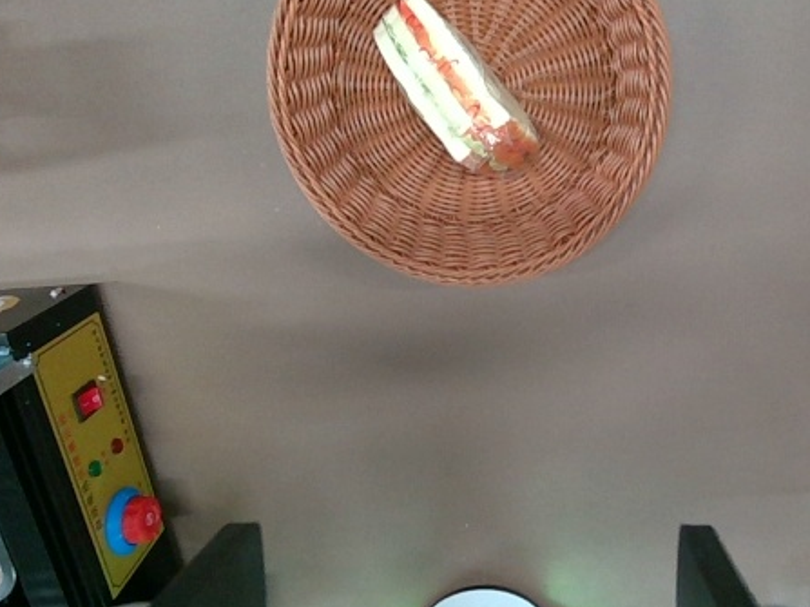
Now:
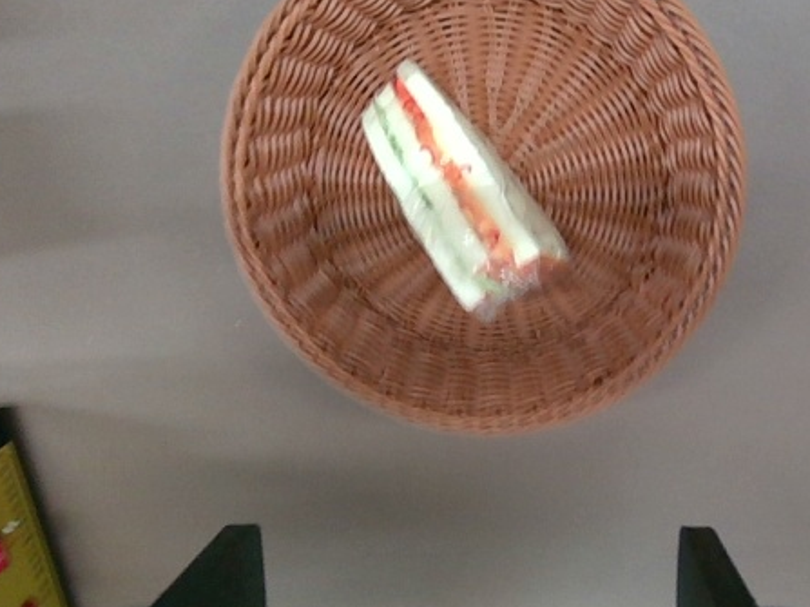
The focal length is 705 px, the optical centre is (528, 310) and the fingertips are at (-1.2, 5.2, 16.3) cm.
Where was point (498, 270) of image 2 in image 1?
[480, 131]
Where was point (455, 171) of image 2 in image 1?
[447, 64]
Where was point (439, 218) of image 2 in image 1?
[435, 99]
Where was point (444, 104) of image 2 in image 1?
[437, 16]
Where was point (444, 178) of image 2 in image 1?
[439, 69]
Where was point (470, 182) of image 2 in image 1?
[458, 71]
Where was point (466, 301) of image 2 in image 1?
[456, 157]
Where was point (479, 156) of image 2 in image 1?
[464, 52]
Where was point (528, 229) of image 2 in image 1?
[502, 103]
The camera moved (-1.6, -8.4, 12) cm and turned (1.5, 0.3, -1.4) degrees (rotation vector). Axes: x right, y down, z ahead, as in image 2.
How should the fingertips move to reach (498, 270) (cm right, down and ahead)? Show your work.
Same point in image 1: (480, 131)
Lens distortion: small
With the camera's turn undone = (480, 131) rotated by (-1.5, -0.3, 1.4) degrees = (481, 149)
Shift in y = 149 - 270 = -121 px
Pixels from centre = 149 - 310 = -161 px
Depth = (focal length * move down - pixels from centre * move ahead) / shift = (705 * (-8.4) - (-161) * 12) / (-121) = (-5922 - (-1932)) / (-121) = -3990 / (-121) = 33.0 cm
Right of the camera = (x - centre x) * depth / focal length = (498 - 528) * 33.0 / 705 = -1.4 cm
Down from the camera = (y - centre y) * depth / focal length = (270 - 310) * 33.0 / 705 = -1.9 cm
From the fingertips = (right, down, depth) - fingertips = (-1.4, -1.9, 33.0) - (-1.2, 5.2, 16.3) = (-0.2, -7.1, 16.7) cm
Between the fingers? no
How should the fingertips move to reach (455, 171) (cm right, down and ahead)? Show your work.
Same point in image 1: (447, 64)
Lens distortion: small
With the camera's turn undone = (447, 64) rotated by (-1.5, -0.3, 1.4) degrees = (450, 82)
Shift in y = 82 - 171 = -89 px
Pixels from centre = 82 - 310 = -228 px
Depth = (focal length * move down - pixels from centre * move ahead) / shift = (705 * (-8.4) - (-228) * 12) / (-89) = (-5922 - (-2736)) / (-89) = -3186 / (-89) = 35.8 cm
Right of the camera = (x - centre x) * depth / focal length = (455 - 528) * 35.8 / 705 = -3.7 cm
Down from the camera = (y - centre y) * depth / focal length = (171 - 310) * 35.8 / 705 = -7.1 cm
From the fingertips = (right, down, depth) - fingertips = (-3.7, -7.1, 35.8) - (-1.2, 5.2, 16.3) = (-2.5, -12.3, 19.5) cm
Between the fingers? no
